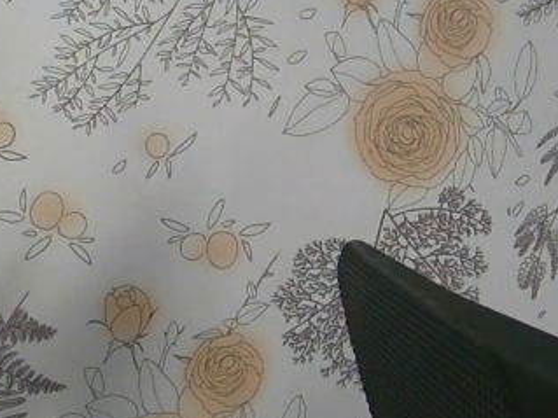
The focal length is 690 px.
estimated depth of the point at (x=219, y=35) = 9.1 inches
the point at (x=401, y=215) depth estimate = 9.9 inches
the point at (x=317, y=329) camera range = 9.7 inches
